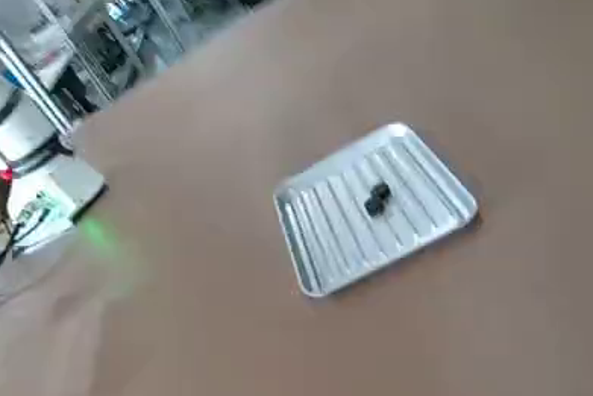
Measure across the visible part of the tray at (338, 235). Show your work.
Physical span ≈ 20.0 cm
Opposite edges: (287, 245), (446, 166)
Apparent span = sqrt((446 - 287)^2 + (245 - 166)^2) = 178 px
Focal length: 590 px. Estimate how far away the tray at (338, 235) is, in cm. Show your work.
Depth = focal length * physical span / apparent span = 590 * 20.0 / 178 = 66.3 cm
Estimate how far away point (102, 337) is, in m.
0.78
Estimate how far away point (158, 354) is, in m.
0.69
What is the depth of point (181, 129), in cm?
124.7
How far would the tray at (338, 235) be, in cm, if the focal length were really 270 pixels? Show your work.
Depth = focal length * physical span / apparent span = 270 * 20.0 / 178 = 30.3 cm
